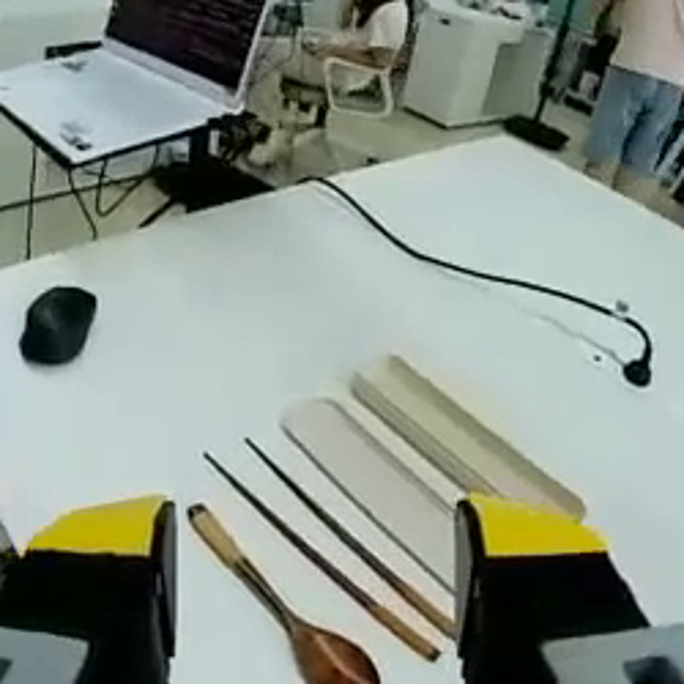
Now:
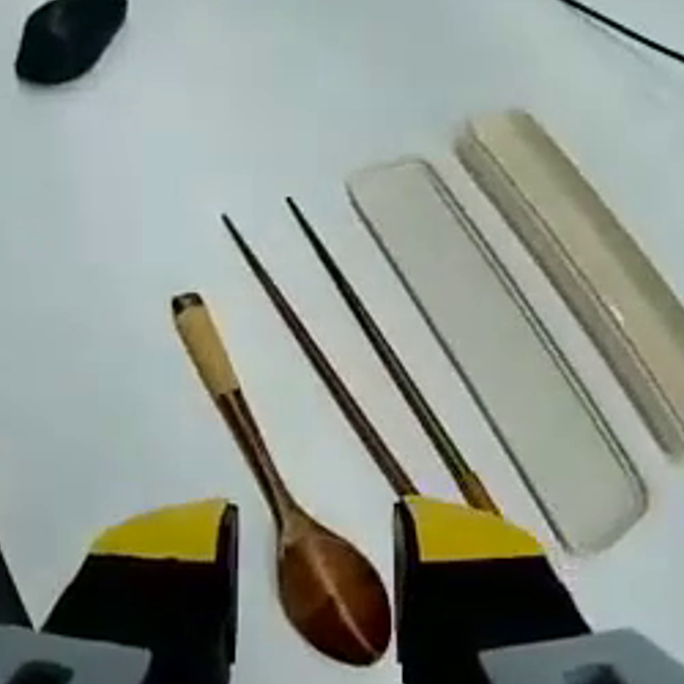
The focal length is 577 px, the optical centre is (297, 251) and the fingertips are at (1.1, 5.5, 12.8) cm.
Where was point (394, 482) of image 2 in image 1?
[360, 600]
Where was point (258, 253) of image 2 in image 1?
[234, 474]
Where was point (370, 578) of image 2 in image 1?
[359, 653]
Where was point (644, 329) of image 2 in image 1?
[504, 479]
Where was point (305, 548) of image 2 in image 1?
[310, 637]
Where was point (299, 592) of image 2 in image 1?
[311, 662]
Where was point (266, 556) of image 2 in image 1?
[288, 653]
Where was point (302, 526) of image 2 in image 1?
[305, 629]
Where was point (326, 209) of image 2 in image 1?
[272, 442]
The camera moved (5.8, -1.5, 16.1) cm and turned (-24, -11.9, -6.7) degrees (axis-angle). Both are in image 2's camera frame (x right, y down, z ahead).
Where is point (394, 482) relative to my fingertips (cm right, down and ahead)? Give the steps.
Match in image 1: (360, 600)
Lens distortion: too large to triangulate
Depth ≈ 24.9 cm
Right of the camera ≈ 4.4 cm
Down from the camera ≈ 10.7 cm
Offset = (right, down, depth) - fingertips = (4.4, 10.7, 24.9) - (1.1, 5.5, 12.8) = (3.3, 5.2, 12.1) cm
Would the fingertips close on that exact spot? no
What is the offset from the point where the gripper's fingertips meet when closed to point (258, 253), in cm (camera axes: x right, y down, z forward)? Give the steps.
Match in image 1: (234, 474)
Lens distortion: too large to triangulate
Depth ≈ 31.2 cm
Right of the camera = (x - centre x) * depth / focal length = (258 - 297) * 31.2 / 577 = -2.1 cm
Down from the camera = (y - centre y) * depth / focal length = (253 - 251) * 31.2 / 577 = 0.1 cm
Offset = (right, down, depth) - fingertips = (-2.1, 0.1, 31.2) - (1.1, 5.5, 12.8) = (-3.2, -5.4, 18.4) cm
Would the fingertips close on that exact spot? no
